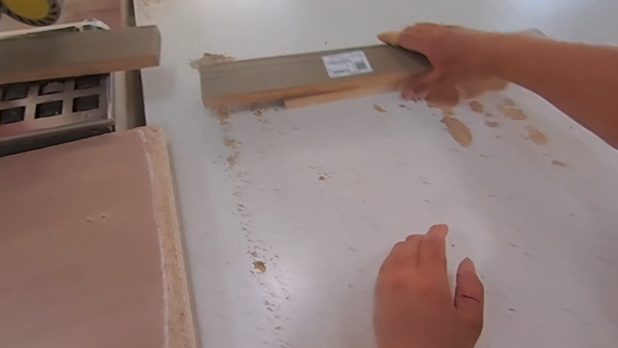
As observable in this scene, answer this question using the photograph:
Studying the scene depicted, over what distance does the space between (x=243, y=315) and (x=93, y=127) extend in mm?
264

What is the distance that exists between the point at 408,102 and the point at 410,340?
31.1 centimetres

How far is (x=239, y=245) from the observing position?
0.331 metres

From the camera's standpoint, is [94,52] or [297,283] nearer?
[297,283]

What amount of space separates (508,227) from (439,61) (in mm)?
226

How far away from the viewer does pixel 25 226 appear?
0.289 metres

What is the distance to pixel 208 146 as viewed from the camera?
38.6 cm

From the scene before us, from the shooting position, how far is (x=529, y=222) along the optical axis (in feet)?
1.176

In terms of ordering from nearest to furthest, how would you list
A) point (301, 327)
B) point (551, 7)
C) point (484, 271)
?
point (301, 327) < point (484, 271) < point (551, 7)

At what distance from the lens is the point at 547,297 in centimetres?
32.0

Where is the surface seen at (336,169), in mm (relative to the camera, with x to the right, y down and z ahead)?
(35, -5, 381)

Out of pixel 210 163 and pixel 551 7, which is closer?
pixel 210 163

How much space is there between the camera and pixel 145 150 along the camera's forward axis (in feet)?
1.096

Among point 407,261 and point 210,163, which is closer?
point 407,261

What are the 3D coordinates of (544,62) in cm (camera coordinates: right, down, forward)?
(26.1, -12.4, 33.5)

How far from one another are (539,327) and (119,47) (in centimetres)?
55.5

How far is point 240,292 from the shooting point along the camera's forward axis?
31.0 centimetres

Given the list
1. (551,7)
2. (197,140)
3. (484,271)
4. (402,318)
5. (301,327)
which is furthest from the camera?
(551,7)

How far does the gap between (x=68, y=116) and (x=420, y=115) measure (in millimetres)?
437

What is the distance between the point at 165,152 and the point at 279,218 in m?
0.148

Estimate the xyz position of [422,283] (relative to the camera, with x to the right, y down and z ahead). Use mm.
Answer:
(95, 92, 253)

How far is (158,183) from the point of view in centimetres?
31.9

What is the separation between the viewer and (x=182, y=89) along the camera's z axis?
422mm
